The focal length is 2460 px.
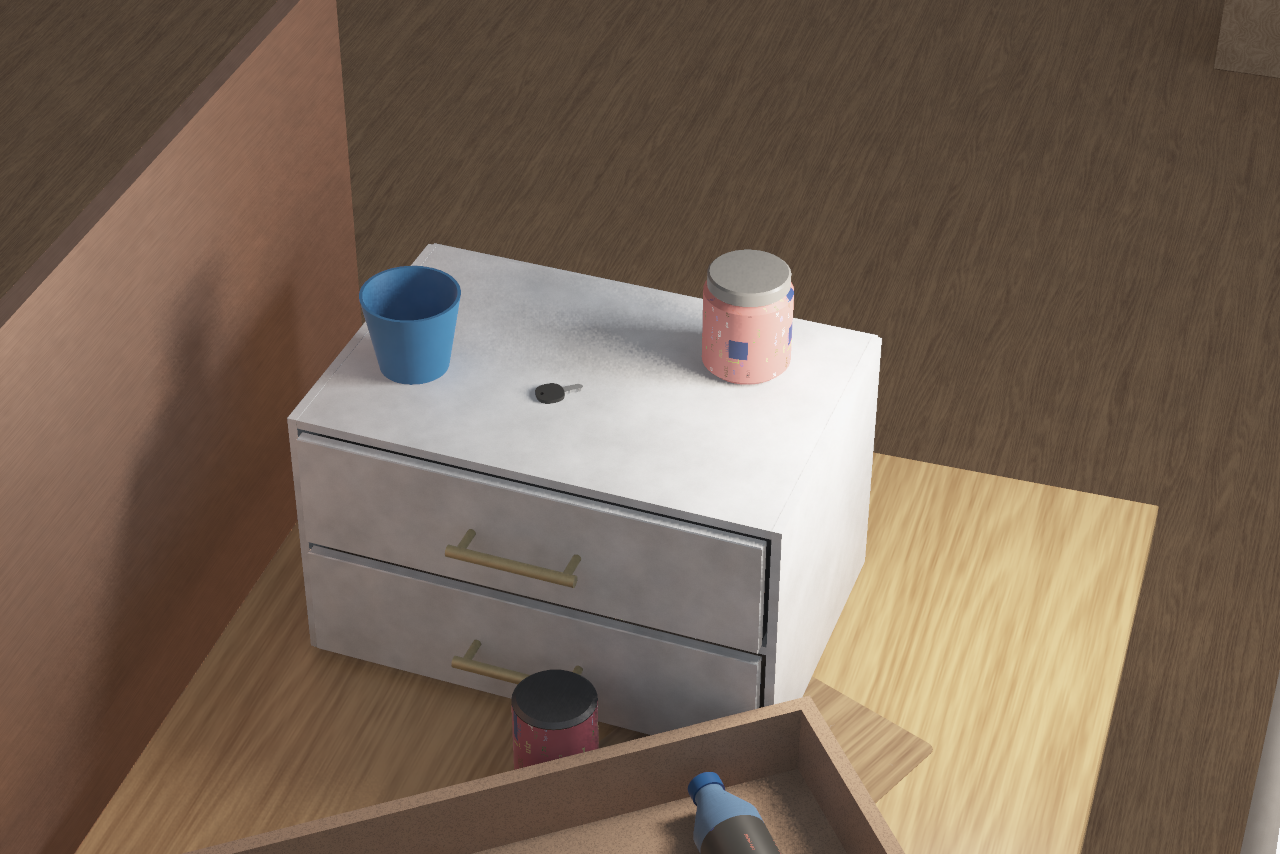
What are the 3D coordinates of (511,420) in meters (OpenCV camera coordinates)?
(-0.113, -0.006, 2.153)

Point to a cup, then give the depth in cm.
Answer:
[411, 321], 213.9 cm

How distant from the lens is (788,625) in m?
2.133

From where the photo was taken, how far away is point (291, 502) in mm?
2576

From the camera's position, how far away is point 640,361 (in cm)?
222.5

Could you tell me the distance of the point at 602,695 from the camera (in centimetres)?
219.7

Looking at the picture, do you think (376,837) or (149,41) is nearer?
(376,837)

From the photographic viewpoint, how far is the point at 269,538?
2535 mm

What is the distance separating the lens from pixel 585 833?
2.119 m

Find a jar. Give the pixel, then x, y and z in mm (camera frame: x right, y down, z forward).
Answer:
[747,317], at (94, -96, 2146)

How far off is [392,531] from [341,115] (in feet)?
1.775

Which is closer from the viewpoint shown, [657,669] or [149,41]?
[657,669]

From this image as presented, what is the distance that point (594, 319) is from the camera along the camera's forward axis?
2278mm

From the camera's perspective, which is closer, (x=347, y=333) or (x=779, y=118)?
(x=347, y=333)

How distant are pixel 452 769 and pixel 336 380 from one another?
0.362 meters

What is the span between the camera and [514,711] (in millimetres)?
2092

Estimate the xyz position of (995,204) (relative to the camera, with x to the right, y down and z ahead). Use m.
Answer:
(0.622, -0.389, 4.303)

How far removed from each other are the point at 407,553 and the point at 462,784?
22.8cm

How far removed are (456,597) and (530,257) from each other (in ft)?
6.630
